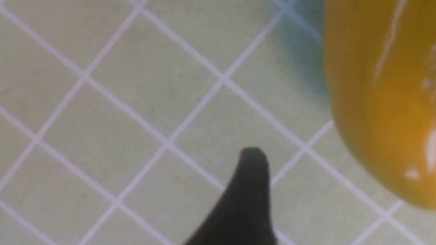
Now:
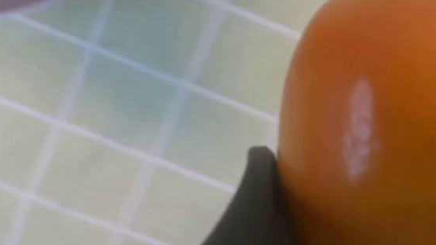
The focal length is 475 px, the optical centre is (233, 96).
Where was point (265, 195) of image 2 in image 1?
on the gripper
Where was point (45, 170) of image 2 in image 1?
out of view
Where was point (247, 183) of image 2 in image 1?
on the gripper
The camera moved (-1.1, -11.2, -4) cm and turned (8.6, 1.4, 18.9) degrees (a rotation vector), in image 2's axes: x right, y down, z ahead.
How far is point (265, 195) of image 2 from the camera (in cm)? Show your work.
Match in image 1: it moves with the camera, so can't triangulate
Estimated depth: about 9.0 cm
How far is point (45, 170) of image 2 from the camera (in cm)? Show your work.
Match in image 1: out of view, so can't triangulate
Estimated depth: about 24.8 cm
